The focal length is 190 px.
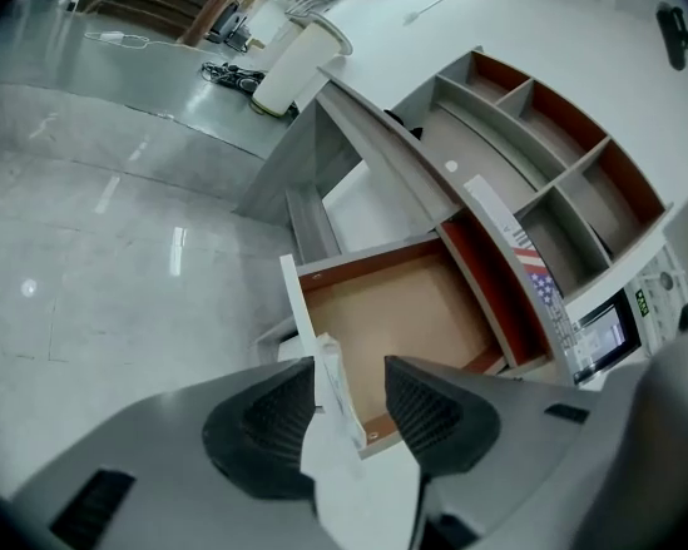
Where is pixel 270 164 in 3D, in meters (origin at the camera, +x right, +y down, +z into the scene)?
(-0.303, -0.442, 0.666)

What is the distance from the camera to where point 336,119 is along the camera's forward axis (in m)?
0.400

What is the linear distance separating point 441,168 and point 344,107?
36.9 cm

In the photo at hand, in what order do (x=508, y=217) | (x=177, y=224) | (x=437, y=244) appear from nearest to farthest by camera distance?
(x=508, y=217), (x=437, y=244), (x=177, y=224)

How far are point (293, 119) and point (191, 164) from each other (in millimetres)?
1315

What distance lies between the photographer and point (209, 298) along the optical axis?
594mm

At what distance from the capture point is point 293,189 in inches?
31.02

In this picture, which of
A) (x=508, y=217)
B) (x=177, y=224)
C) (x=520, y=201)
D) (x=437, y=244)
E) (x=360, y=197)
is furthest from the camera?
(x=360, y=197)

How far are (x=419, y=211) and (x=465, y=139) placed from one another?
2.002ft

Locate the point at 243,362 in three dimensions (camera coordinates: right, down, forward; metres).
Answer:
(-0.343, 0.303, 0.582)

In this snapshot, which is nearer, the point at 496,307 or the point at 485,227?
the point at 485,227

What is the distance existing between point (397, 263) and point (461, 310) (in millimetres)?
121

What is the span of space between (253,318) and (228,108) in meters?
1.169

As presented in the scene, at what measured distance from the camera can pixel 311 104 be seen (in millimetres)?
501

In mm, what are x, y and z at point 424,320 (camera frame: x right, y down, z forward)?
(111, 64, 248)

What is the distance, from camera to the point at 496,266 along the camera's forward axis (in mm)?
187

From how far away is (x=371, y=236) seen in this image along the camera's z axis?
2.681 ft

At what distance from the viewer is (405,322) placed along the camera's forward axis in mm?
246

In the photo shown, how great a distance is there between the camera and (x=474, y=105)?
0.437 metres

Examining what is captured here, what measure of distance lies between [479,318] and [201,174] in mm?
1063

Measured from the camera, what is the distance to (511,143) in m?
0.411

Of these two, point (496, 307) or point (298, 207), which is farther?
point (298, 207)
